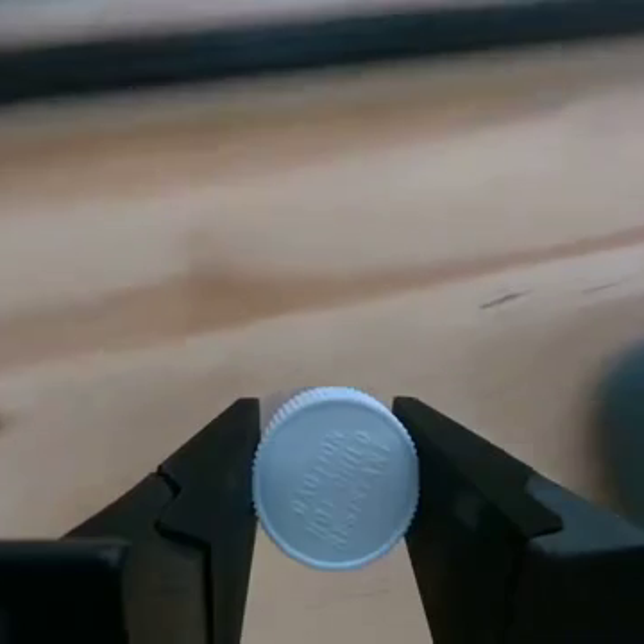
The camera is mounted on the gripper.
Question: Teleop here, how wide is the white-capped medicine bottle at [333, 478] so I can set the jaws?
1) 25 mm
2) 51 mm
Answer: 1

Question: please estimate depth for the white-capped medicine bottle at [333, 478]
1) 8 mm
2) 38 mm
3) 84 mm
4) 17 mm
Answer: 3

